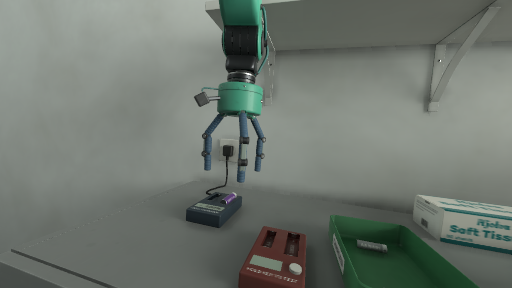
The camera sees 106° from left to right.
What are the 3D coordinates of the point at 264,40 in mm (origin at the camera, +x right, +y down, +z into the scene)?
(18, -225, 420)

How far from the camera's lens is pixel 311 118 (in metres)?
0.643

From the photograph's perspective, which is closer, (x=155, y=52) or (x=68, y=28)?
(x=155, y=52)

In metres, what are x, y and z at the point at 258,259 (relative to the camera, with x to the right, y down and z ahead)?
(0.003, 0.161, 0.270)

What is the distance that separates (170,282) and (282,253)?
156mm

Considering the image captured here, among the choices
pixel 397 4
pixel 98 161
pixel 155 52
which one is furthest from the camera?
pixel 98 161

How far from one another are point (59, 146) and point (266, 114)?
107.0 centimetres

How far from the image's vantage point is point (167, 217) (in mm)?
431

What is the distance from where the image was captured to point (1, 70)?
1.077 meters

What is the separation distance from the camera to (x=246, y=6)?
35.4 centimetres

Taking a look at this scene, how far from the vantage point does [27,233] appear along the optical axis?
106.4 centimetres

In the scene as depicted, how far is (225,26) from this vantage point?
1.319 feet

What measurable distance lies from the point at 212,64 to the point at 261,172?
445mm

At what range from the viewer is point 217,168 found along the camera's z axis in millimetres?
742

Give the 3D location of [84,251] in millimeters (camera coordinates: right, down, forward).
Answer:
(-265, 166, 299)

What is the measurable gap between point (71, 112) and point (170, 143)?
58.6 cm

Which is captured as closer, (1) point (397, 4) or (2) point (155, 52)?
(1) point (397, 4)

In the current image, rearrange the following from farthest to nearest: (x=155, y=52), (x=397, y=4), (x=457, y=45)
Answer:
1. (x=155, y=52)
2. (x=457, y=45)
3. (x=397, y=4)

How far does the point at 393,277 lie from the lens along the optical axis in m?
0.288

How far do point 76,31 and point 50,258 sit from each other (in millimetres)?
1093

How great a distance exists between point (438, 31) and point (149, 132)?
0.996 metres

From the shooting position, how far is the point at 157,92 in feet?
2.637

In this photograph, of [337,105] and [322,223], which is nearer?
[322,223]
